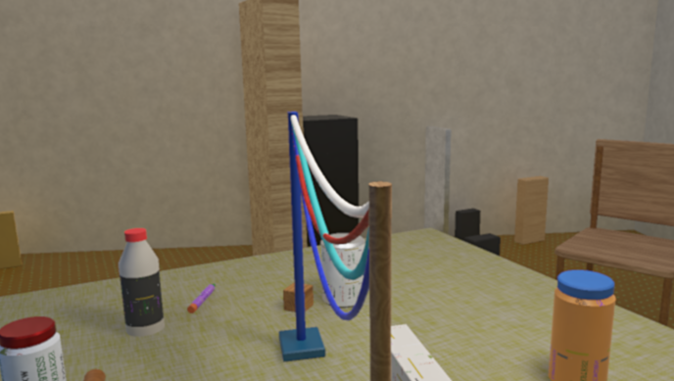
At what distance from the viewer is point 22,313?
0.954m

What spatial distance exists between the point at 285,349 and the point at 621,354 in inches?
18.30

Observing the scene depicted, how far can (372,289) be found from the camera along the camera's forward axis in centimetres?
31.7

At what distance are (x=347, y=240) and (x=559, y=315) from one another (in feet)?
1.266

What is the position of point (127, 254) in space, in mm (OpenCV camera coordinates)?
(-305, 94, 843)

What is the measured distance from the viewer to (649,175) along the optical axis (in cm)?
224.2

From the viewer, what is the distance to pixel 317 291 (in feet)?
3.325

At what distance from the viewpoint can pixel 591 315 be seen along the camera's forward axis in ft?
2.091

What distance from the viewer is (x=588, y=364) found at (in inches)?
25.60

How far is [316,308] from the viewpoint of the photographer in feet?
3.091

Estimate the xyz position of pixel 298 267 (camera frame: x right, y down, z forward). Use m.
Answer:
(-0.052, 0.106, 0.773)

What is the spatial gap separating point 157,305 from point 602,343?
0.624 m

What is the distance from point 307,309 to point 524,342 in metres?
0.347

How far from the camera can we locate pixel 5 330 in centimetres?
65.2

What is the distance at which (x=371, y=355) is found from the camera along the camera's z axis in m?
0.327

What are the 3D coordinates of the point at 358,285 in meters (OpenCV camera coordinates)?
(0.035, 0.158, 0.936)

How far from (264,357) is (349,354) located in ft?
0.383
